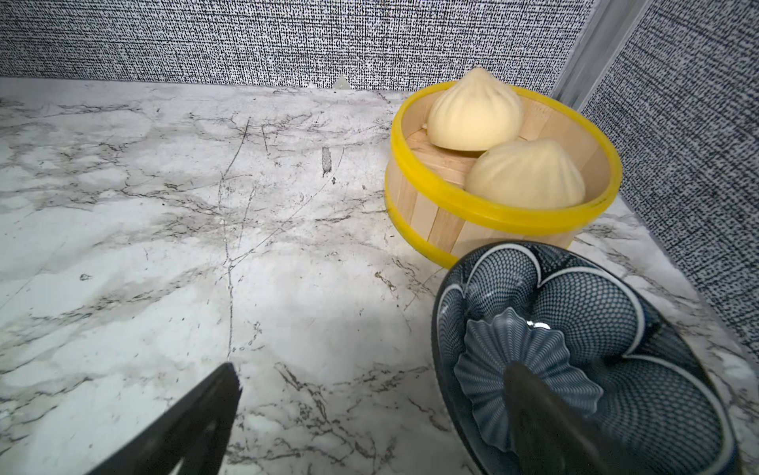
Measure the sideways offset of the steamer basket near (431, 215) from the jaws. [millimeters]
right by 40
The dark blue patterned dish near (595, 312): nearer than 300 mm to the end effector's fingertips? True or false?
True.
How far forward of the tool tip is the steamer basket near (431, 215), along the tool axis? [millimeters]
102
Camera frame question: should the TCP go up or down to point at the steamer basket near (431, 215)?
up
